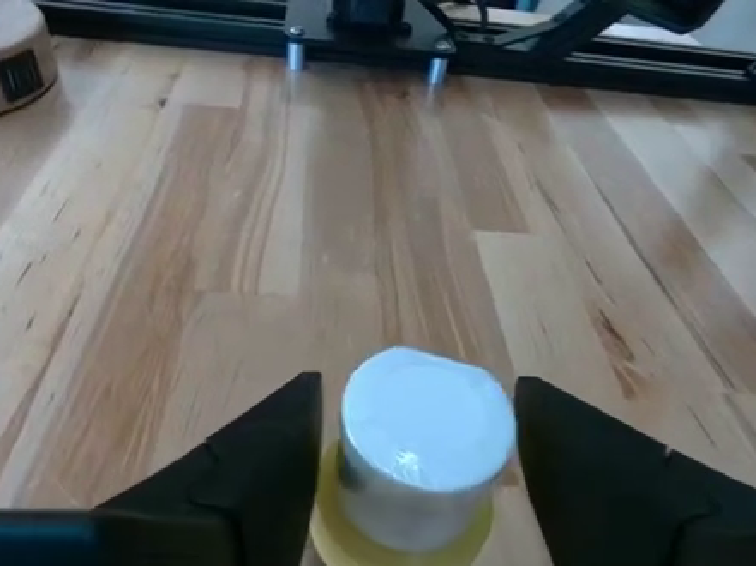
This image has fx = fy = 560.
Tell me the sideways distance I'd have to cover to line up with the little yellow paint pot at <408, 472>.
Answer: left 0.5 centimetres
